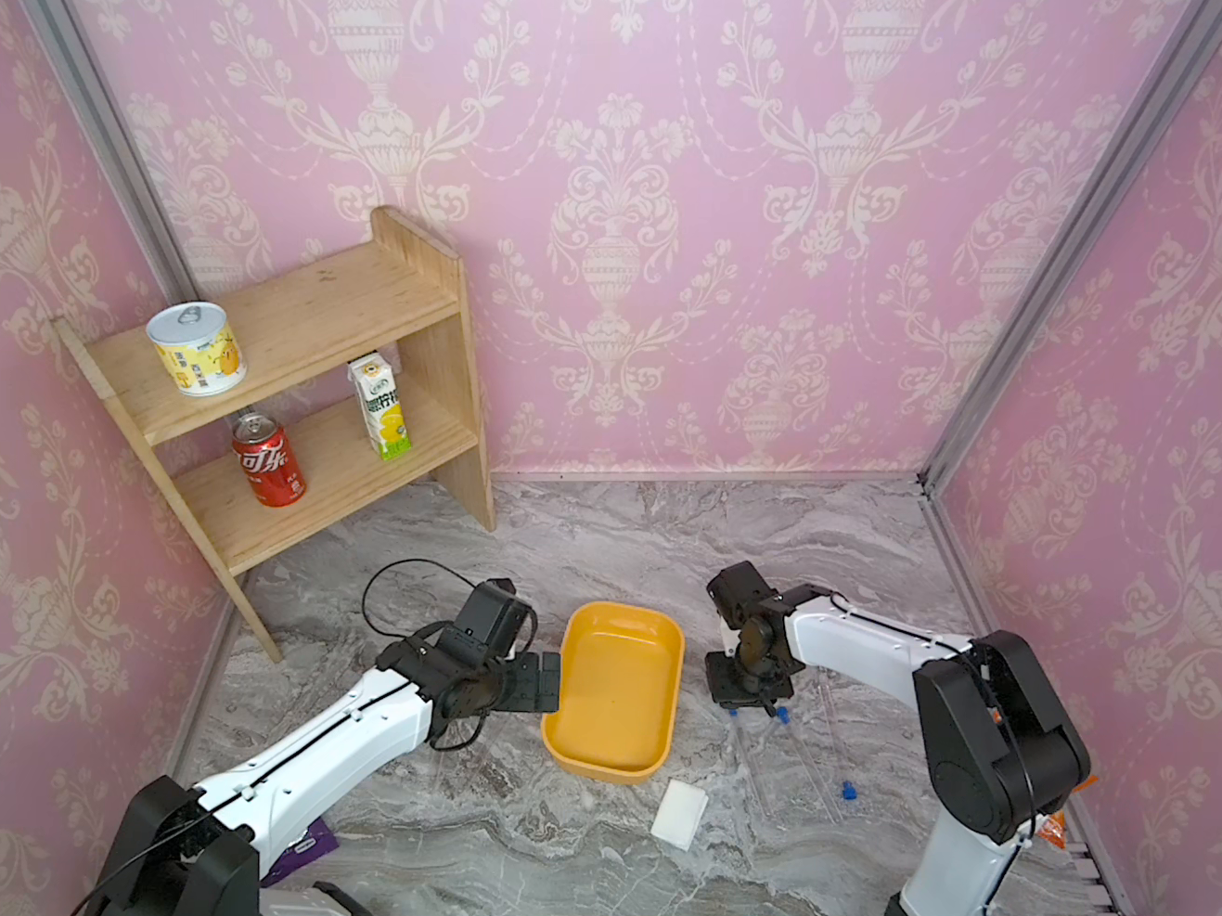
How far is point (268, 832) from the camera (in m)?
0.441
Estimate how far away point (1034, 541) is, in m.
1.012
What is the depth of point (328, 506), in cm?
90.9
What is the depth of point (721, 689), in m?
0.855
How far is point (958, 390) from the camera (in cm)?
112.4
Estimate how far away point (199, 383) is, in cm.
69.7
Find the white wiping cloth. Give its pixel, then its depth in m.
(682, 808), 0.863 m
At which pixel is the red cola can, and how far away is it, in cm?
(262, 443), 82.1 cm
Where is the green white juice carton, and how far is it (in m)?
(373, 378), 0.867 m
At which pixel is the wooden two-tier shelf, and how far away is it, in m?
(263, 410), 1.156 m
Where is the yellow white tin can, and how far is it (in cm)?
(197, 342), 67.3 cm
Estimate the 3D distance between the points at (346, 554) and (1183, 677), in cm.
112.1
